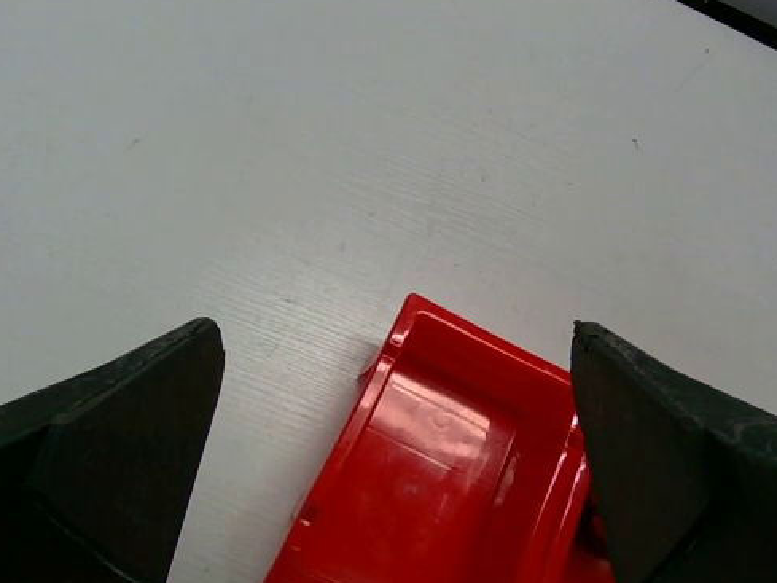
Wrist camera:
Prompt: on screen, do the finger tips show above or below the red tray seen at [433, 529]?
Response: above

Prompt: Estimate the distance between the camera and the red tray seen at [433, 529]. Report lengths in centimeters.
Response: 37.7cm

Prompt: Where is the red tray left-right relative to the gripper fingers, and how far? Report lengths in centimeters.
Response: right: 1.6cm

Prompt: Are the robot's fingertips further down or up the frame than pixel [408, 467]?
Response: up

